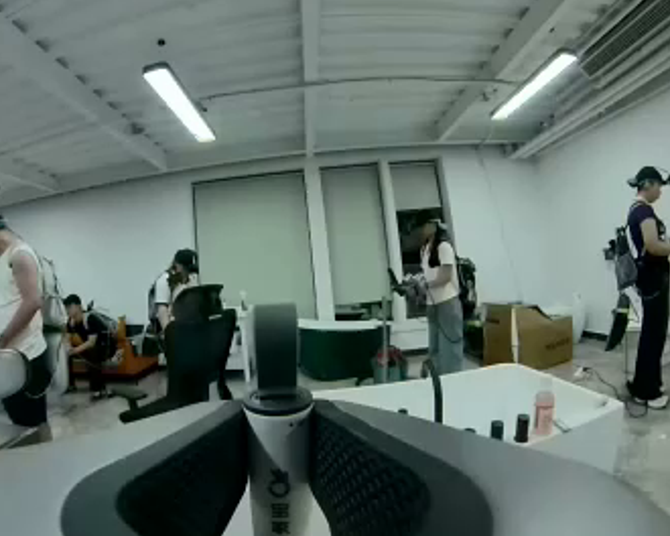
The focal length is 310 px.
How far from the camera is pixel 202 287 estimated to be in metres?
1.360

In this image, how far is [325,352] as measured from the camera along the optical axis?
3049 millimetres

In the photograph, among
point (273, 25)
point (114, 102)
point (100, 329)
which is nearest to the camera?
point (273, 25)

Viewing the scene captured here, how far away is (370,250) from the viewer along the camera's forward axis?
3.897 metres

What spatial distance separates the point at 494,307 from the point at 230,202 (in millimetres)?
3279

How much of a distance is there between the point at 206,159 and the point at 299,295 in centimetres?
206.9

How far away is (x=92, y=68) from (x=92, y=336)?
101.80 inches

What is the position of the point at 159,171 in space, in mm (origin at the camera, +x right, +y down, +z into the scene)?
(-2172, -1202, 3300)

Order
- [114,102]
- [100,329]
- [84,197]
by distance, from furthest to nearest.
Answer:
[84,197], [100,329], [114,102]

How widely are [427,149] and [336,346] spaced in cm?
275.3

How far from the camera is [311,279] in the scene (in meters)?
3.855

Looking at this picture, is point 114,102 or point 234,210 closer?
point 114,102

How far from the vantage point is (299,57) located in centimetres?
207.2

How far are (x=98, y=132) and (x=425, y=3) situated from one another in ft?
10.487

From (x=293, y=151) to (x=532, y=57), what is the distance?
8.798ft

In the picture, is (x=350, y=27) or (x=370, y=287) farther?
(x=370, y=287)

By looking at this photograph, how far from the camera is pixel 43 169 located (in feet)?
9.048

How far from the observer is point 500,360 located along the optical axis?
2.880 metres

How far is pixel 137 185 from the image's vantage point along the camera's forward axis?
136.93 inches

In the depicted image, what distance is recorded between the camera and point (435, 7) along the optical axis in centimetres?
168.2

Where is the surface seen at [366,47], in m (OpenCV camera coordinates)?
(0.301, -1.701, 2.070)

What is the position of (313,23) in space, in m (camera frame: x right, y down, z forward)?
(-0.078, -1.478, 1.535)

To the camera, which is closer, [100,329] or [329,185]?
[100,329]
